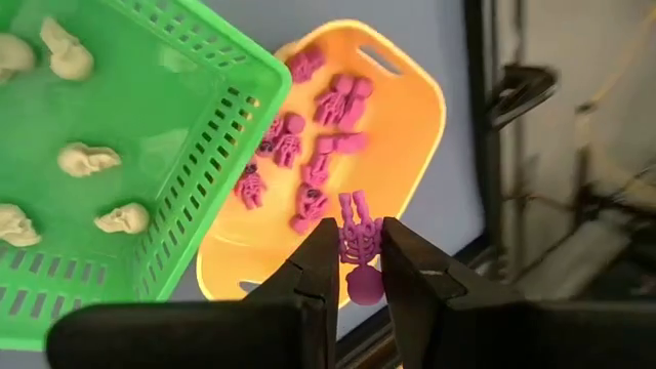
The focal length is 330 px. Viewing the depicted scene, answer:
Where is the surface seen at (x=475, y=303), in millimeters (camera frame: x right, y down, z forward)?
(26, 21, 58)

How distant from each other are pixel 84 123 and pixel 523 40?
0.345m

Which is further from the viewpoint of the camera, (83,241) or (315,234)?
(83,241)

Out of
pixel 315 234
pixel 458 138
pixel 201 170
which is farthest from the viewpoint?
pixel 458 138

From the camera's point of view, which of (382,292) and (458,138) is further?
(458,138)

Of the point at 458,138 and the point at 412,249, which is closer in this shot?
the point at 412,249

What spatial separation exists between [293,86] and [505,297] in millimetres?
171

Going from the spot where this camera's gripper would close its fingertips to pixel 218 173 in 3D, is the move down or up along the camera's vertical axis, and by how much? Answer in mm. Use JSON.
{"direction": "up", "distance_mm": 23}

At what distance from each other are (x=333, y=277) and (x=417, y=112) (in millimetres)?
154

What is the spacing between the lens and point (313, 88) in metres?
0.208

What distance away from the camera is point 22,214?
154 mm

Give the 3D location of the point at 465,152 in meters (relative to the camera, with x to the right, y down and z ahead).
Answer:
(0.127, -0.029, 0.303)

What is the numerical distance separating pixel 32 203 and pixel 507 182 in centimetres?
36.6

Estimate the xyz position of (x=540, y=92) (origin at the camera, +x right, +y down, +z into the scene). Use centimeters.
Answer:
(17.6, -7.5, 27.3)

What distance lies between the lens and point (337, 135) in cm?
22.3

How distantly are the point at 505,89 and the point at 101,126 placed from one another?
0.291 metres

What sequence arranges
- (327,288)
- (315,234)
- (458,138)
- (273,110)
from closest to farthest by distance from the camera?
(327,288), (315,234), (273,110), (458,138)

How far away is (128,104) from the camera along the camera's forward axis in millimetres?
166

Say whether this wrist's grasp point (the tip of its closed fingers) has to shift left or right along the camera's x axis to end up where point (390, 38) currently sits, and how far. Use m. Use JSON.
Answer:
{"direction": "right", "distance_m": 0.033}

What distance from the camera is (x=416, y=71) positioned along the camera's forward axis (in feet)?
0.568

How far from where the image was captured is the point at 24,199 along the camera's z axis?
0.158 metres

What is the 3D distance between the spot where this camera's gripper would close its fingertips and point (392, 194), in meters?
0.107

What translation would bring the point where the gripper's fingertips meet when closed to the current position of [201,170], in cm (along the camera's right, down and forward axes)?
(-7.2, -2.5, 5.8)

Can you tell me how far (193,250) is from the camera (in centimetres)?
15.1

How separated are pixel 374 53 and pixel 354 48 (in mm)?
15

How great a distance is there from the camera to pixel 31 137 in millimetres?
152

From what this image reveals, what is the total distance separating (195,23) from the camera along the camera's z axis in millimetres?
128
